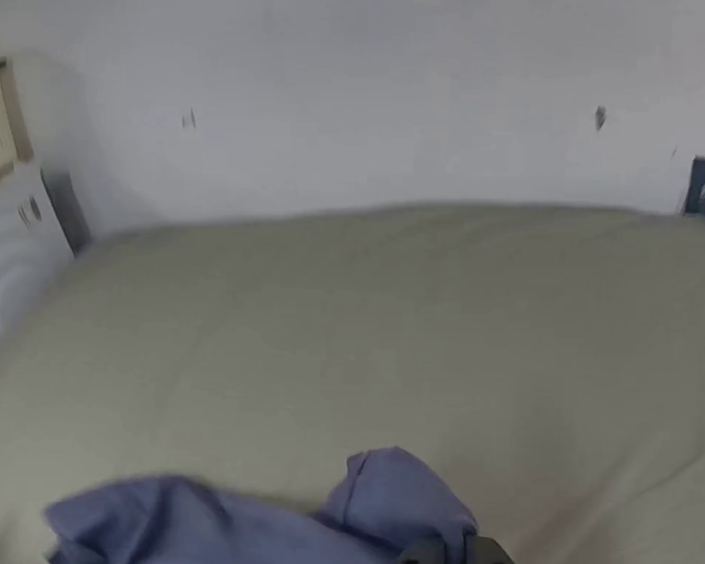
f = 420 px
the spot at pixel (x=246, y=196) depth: 43.0 inches
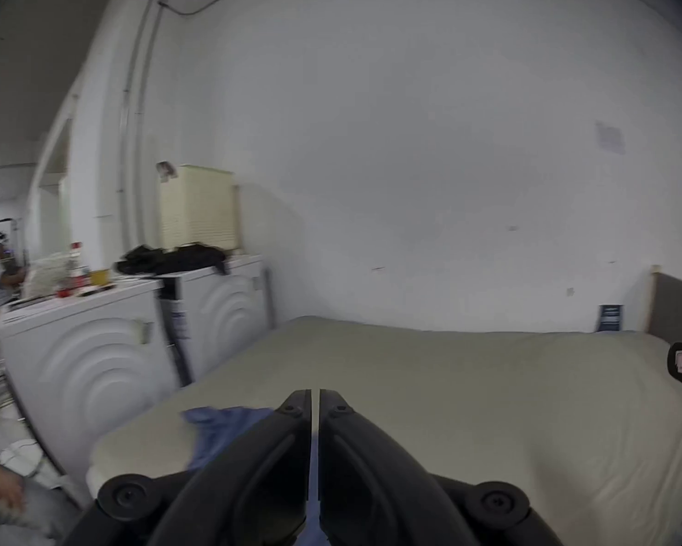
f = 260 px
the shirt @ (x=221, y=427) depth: 20.2 inches
